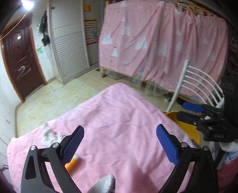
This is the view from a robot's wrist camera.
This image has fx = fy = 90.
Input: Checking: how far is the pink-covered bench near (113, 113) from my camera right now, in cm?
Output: 23.9 cm
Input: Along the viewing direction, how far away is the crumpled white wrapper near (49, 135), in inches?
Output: 6.5 in
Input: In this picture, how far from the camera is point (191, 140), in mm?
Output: 170 mm
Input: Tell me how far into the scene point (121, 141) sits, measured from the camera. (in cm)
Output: 18.7 cm
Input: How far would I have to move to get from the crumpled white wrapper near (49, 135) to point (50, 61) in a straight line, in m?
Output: 2.167 m
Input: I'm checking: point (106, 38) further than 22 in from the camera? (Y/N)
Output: Y
